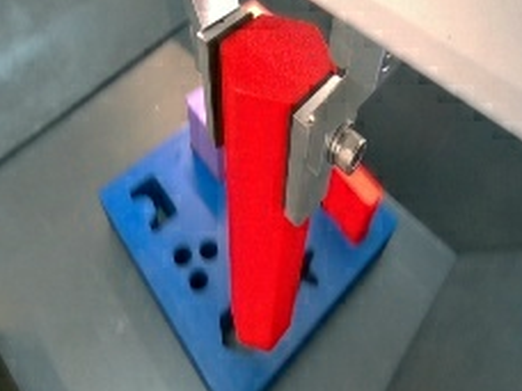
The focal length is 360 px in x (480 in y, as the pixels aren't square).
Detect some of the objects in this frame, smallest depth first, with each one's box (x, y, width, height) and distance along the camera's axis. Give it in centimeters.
1. orange-red block: [220, 14, 114, 336]; 12.2 cm
2. orange-red block: [323, 167, 62, 75]; 34.0 cm
3. purple block: [185, 87, 39, 96]; 38.4 cm

